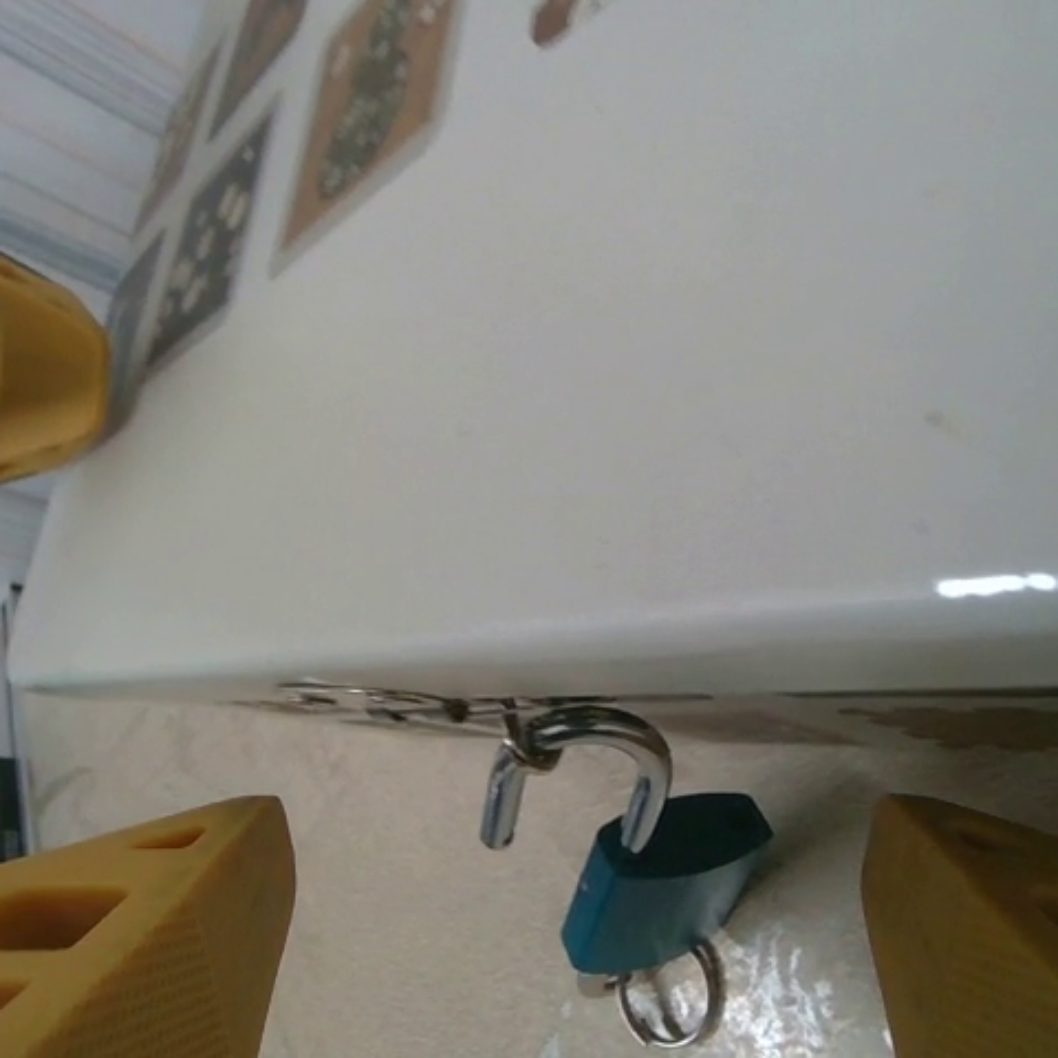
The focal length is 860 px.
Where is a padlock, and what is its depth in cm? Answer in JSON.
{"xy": [644, 904], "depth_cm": 10.9}
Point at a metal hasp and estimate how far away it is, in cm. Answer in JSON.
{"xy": [613, 732], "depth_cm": 8.8}
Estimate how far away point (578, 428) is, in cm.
6.3
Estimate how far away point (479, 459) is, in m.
0.07
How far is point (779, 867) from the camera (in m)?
0.12
